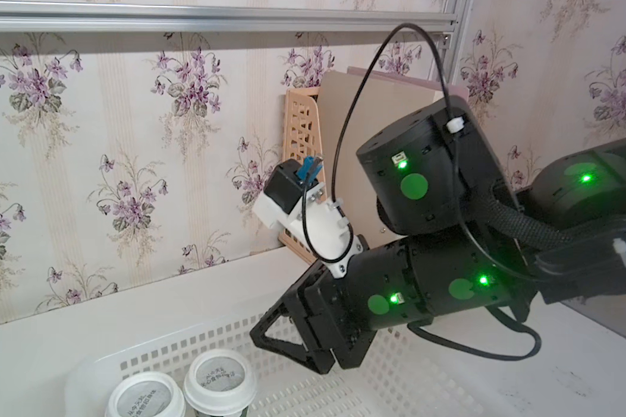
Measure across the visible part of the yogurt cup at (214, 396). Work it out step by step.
Actual size: about 6.3 cm
Opposite edges: (184, 387), (247, 407)
Size in pixels = sqrt((247 - 184)^2 + (407 - 387)^2) = 66 px
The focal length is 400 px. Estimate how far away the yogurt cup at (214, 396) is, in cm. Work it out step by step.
Distance = focal length * actual size / size in pixels = 400 * 6.3 / 66 = 38.2 cm
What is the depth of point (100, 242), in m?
0.64
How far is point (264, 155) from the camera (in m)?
0.74
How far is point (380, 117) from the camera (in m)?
0.60
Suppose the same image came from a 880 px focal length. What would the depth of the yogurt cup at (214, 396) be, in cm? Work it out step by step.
Distance = focal length * actual size / size in pixels = 880 * 6.3 / 66 = 84.0 cm
